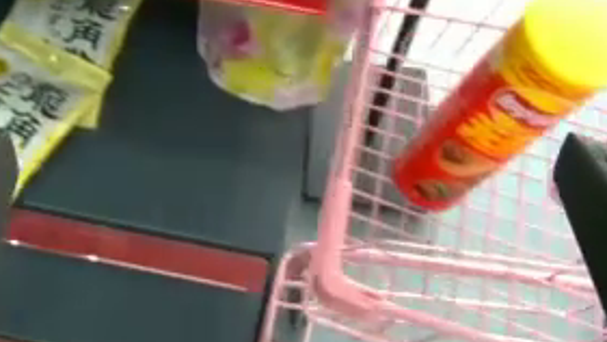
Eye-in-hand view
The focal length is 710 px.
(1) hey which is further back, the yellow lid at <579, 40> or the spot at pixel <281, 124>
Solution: the spot at pixel <281, 124>
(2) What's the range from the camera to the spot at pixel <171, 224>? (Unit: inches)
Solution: around 25.9 in
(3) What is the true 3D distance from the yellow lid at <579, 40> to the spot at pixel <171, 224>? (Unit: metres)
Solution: around 0.383 m
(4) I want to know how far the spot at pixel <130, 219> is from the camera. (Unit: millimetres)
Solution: around 655 mm
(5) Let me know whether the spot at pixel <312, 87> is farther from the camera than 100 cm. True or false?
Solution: false
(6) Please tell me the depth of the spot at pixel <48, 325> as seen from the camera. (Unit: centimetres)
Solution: around 98.2 cm
